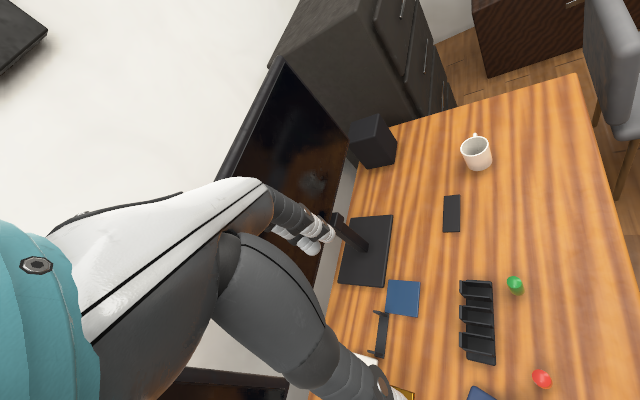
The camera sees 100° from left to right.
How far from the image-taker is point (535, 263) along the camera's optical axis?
0.66m

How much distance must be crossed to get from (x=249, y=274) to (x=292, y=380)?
41mm

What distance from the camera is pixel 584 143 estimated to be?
0.72 metres

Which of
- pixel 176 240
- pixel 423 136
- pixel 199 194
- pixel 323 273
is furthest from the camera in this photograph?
pixel 323 273

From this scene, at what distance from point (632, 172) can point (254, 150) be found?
166.9 cm

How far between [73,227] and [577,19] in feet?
7.73

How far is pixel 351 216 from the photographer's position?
1.09 metres

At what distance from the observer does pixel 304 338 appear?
3.39 inches

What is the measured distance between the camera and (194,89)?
1.01 metres

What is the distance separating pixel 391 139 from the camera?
1.08 metres

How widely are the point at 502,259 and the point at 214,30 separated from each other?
129.6 centimetres

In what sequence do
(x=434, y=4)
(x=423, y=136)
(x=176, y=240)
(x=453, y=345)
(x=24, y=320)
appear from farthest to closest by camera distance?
(x=434, y=4), (x=423, y=136), (x=453, y=345), (x=176, y=240), (x=24, y=320)

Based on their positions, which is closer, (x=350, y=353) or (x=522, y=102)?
(x=350, y=353)

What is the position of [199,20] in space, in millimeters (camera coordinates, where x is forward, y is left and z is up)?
(1053, 468, 697)

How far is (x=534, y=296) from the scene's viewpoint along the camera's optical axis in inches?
24.71

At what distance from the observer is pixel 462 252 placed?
2.523ft

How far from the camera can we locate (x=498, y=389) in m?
0.59

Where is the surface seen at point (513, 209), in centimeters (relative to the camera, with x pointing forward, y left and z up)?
(74.7, -53.3, -2.6)

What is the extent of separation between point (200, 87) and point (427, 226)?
95.9cm

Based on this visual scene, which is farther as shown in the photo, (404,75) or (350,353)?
(404,75)

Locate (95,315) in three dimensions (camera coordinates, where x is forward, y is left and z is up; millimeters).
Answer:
(48, 39, -20)

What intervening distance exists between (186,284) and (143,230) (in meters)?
0.02

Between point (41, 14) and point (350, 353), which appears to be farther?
point (41, 14)
